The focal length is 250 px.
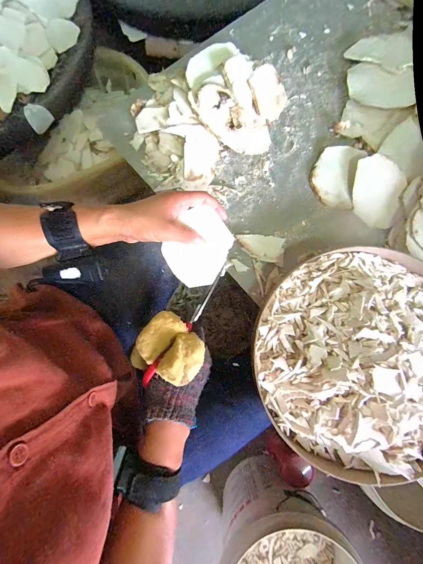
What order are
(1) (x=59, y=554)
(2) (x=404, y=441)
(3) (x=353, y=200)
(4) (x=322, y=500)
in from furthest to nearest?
(4) (x=322, y=500) > (3) (x=353, y=200) > (2) (x=404, y=441) > (1) (x=59, y=554)

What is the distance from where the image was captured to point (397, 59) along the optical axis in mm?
423

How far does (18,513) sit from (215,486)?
796 millimetres

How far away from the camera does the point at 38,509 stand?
16.7cm

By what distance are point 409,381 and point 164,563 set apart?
0.34 m

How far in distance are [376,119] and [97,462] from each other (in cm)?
59.4

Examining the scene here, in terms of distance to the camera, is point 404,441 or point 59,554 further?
point 404,441

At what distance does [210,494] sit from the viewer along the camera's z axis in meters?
0.77

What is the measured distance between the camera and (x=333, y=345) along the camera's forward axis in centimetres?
34.8

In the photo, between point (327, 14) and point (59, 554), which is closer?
point (59, 554)

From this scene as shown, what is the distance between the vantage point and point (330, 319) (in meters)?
0.35

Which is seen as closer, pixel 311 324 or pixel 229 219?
pixel 311 324

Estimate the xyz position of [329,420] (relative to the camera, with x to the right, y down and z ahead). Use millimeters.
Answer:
(156, 183, 338)

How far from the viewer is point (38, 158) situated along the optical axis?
760mm

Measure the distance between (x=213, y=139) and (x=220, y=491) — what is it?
93.5cm

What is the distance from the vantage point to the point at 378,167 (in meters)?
0.39

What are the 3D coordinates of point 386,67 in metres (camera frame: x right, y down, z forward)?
(0.292, -0.357, 0.424)

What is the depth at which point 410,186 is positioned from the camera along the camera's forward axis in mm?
384

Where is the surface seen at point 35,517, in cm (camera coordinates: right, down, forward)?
(-11.3, 15.1, 16.4)

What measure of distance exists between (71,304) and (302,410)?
350 mm

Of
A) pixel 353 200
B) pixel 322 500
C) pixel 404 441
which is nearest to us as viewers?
pixel 404 441

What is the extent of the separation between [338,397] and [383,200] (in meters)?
0.30

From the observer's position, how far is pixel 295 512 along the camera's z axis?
0.52m
